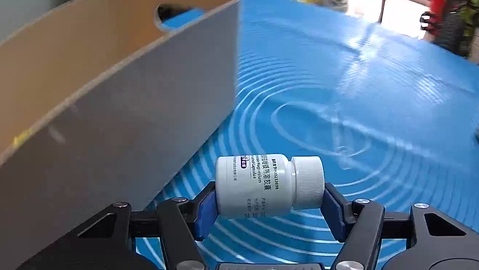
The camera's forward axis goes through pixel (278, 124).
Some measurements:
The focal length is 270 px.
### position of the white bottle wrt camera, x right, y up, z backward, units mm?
-10, -27, -120

